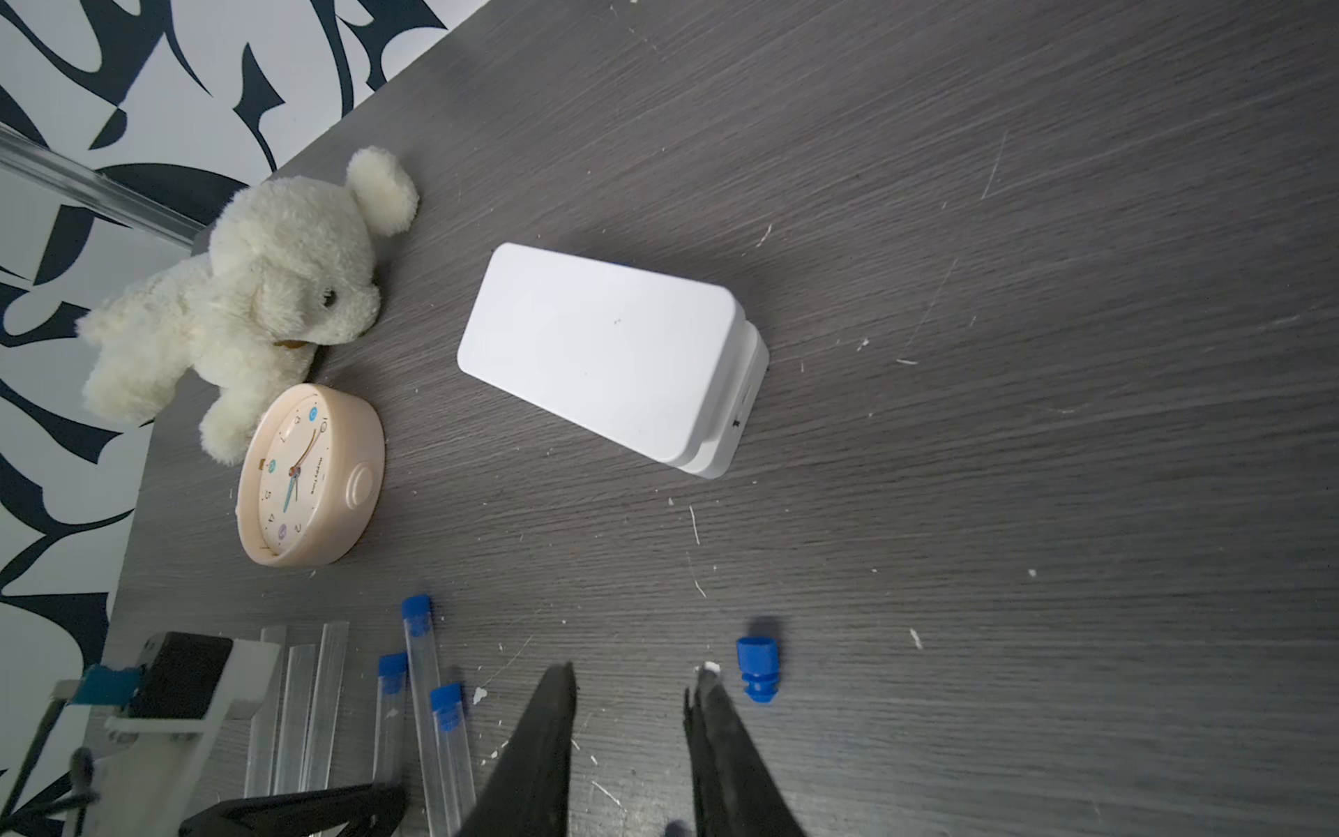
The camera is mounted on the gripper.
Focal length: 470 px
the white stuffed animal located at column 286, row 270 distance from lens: 12 inches
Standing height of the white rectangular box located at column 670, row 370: 2 inches
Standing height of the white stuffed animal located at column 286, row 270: 5 inches
